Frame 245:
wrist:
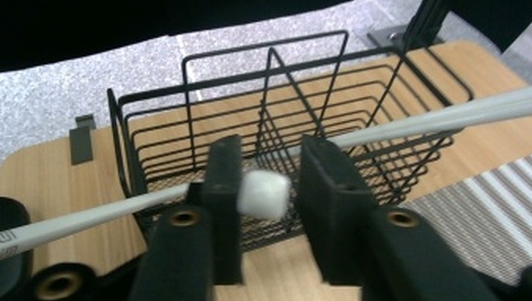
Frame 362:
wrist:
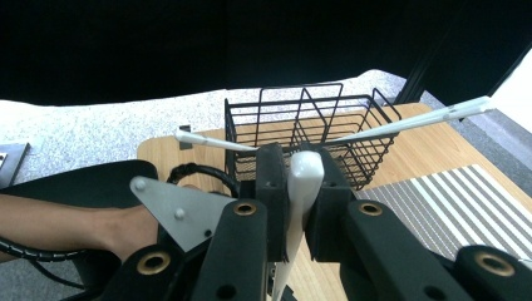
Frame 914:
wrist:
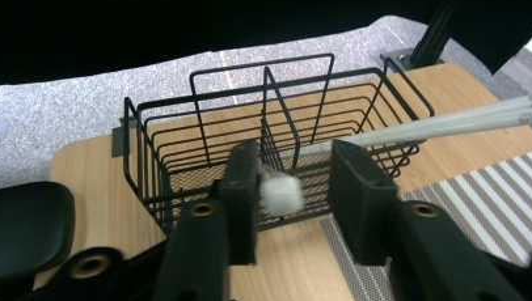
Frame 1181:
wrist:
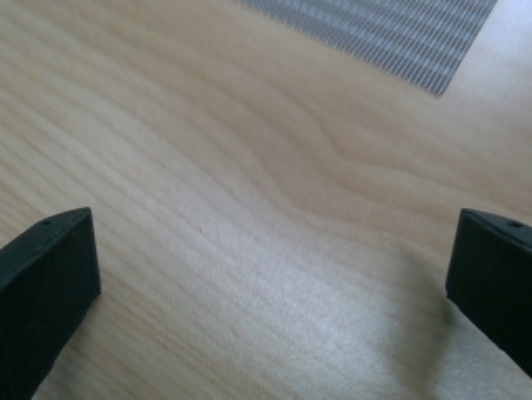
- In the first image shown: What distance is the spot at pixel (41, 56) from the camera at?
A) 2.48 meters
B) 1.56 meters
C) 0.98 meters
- C)
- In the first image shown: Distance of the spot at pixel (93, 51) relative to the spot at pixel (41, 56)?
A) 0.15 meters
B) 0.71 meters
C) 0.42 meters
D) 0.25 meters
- A)
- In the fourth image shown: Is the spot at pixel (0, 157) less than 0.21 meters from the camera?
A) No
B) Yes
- B)
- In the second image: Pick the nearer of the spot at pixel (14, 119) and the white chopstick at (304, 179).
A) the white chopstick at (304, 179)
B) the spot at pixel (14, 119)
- A)
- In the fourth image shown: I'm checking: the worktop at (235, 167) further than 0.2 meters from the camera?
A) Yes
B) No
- B)
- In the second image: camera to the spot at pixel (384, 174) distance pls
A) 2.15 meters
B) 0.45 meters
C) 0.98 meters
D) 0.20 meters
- B)
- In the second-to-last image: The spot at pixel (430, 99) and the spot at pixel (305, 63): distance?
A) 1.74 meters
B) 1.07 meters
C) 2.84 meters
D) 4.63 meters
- B)
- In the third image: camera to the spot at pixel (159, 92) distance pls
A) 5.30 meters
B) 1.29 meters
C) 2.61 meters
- B)
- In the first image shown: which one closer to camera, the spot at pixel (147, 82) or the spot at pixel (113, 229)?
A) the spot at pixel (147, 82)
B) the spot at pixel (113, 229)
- B)
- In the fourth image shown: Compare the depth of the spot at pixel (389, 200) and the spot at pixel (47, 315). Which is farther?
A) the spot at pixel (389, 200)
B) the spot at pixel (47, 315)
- A)
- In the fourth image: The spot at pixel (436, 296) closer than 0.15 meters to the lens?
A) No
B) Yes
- B)
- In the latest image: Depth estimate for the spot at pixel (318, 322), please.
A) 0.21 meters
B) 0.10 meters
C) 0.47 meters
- B)
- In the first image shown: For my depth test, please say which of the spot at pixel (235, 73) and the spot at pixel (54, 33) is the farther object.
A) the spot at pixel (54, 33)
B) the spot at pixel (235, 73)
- B)
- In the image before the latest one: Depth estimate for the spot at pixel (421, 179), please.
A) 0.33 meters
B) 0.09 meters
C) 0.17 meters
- A)
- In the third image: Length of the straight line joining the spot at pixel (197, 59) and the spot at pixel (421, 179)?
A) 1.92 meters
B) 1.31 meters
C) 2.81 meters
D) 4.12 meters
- B)
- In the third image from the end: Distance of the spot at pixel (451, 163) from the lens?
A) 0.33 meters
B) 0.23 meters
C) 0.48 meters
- C)
